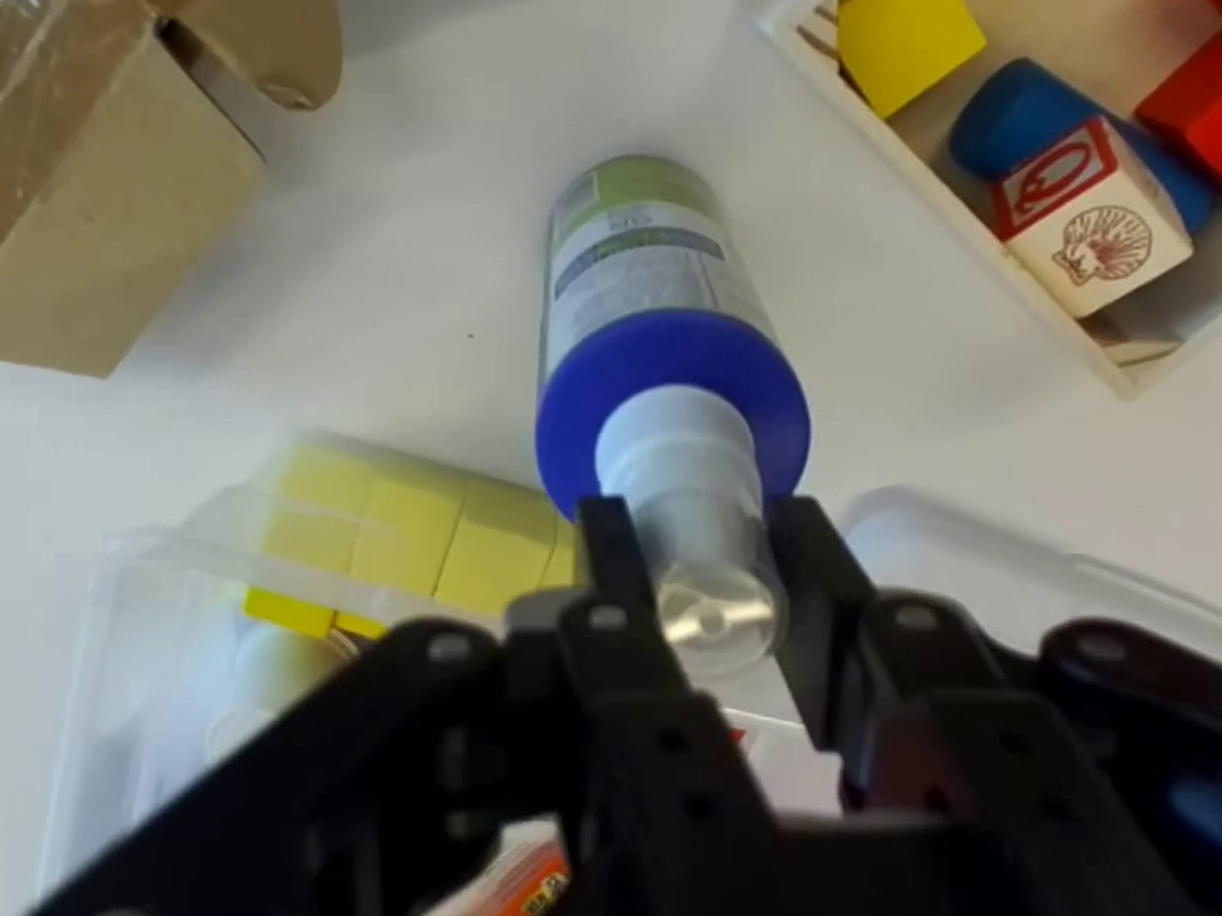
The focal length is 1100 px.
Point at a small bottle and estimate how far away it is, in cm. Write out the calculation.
Pixel: (675, 425)
Endpoints: (538, 408), (809, 425)
Span in pixels = sqrt((809 - 538)**2 + (425 - 408)**2) = 272 px
Actual span ~ 4.9 cm
Depth = focal length * actual span / span in pixels = 1100 * 4.9 / 272 = 19.8 cm
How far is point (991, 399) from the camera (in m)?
0.344
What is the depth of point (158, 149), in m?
0.272
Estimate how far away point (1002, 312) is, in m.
0.331
